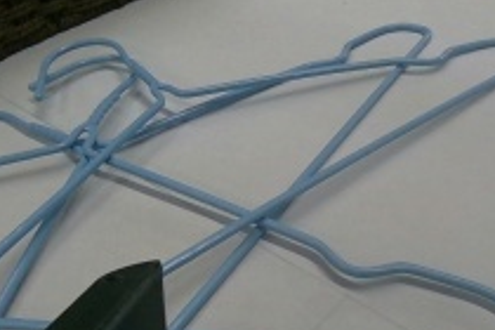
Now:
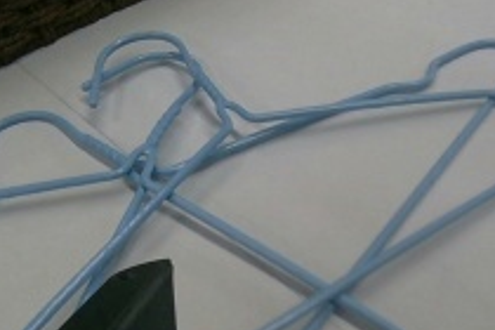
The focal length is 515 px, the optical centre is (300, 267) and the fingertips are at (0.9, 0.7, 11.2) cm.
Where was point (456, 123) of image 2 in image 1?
[368, 87]
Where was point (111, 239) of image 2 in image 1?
[53, 197]
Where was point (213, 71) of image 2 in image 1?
[149, 67]
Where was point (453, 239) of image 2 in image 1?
[369, 171]
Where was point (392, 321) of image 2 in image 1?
[314, 236]
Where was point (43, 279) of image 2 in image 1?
out of view
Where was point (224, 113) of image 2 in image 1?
[158, 93]
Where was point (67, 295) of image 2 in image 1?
[9, 243]
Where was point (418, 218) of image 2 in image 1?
[336, 158]
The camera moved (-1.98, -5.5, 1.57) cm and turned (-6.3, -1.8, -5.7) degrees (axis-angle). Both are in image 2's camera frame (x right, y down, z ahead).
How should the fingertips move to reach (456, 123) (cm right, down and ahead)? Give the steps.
Same point in image 1: (368, 87)
Lens distortion: small
Corrected for the turn = (368, 87) rotated by (6.3, 1.8, 5.7) degrees = (409, 29)
Disparity in y = 29 - 123 = -94 px
Pixels from centre = 29 - 267 = -238 px
Depth = (focal length * move down - pixels from centre * move ahead) / disparity = (515 * (-5.5) - (-238) * 1.57) / (-94) = (-2832.5 - (-373.66)) / (-94) = -2458.84 / (-94) = 26.2 cm
Right of the camera = (x - centre x) * depth / focal length = (456 - 300) * 26.2 / 515 = 7.9 cm
Down from the camera = (y - centre y) * depth / focal length = (123 - 267) * 26.2 / 515 = -7.3 cm
From the fingertips = (right, down, depth) - fingertips = (7.9, -7.3, 26.2) - (0.9, 0.7, 11.2) = (7.0, -8.0, 15.0) cm
Would the fingertips close on that exact spot? no
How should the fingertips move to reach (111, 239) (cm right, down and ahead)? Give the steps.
Same point in image 1: (53, 197)
Lens distortion: small
Corrected for the turn = (53, 197) rotated by (6.3, 1.8, 5.7) degrees = (78, 116)
Disparity in y = 116 - 239 = -123 px
Pixels from centre = 116 - 267 = -151 px
Depth = (focal length * move down - pixels from centre * move ahead) / disparity = (515 * (-5.5) - (-151) * 1.57) / (-123) = (-2832.5 - (-237.07)) / (-123) = -2595.43 / (-123) = 21.1 cm
Right of the camera = (x - centre x) * depth / focal length = (111 - 300) * 21.1 / 515 = -7.7 cm
Down from the camera = (y - centre y) * depth / focal length = (239 - 267) * 21.1 / 515 = -1.1 cm
From the fingertips = (right, down, depth) - fingertips = (-7.7, -1.1, 21.1) - (0.9, 0.7, 11.2) = (-8.6, -1.8, 9.9) cm
Would the fingertips close on that exact spot? no
